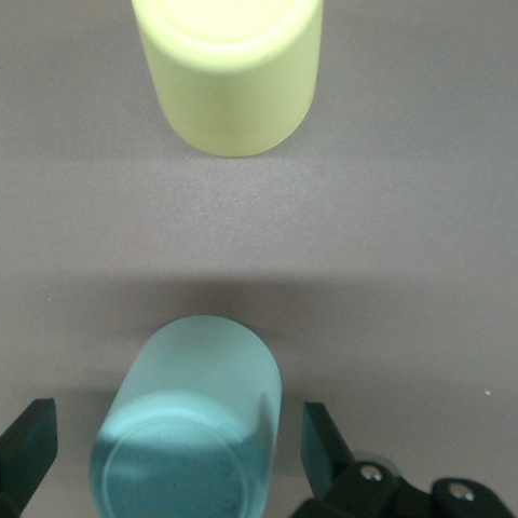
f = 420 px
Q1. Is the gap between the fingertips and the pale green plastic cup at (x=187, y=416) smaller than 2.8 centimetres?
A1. no

